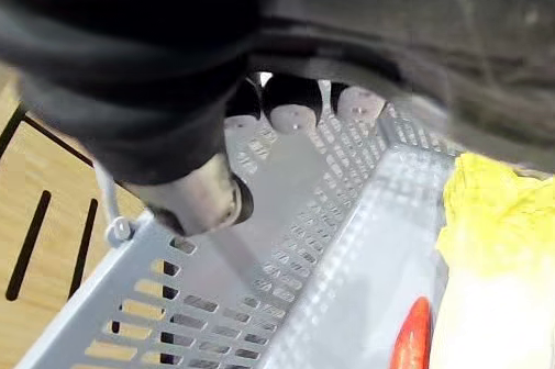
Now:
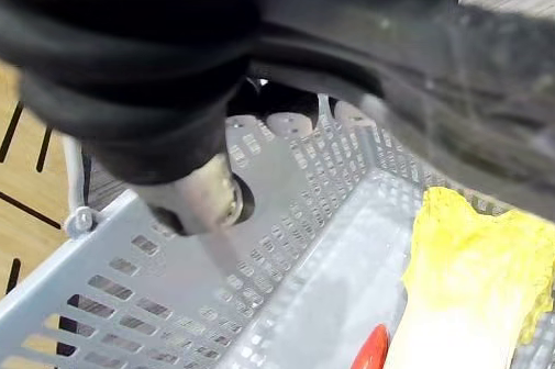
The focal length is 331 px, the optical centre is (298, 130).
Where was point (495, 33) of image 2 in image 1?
on the gripper
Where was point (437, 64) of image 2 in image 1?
moved
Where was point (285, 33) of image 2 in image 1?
on the gripper
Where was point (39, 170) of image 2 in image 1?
hidden
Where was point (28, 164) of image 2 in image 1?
hidden
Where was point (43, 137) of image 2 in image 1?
hidden
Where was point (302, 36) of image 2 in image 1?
on the gripper
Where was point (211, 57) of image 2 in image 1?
on the gripper
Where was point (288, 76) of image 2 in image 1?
on the gripper
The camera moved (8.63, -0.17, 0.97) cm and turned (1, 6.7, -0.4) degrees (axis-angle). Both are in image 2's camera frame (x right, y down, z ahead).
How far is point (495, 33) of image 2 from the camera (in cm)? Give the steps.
Same point in image 1: it moves with the camera, so can't triangulate
Depth ≈ 5.2 cm
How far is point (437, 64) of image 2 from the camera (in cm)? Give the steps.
Same point in image 1: it moved, so can't triangulate
Depth ≈ 5.6 cm
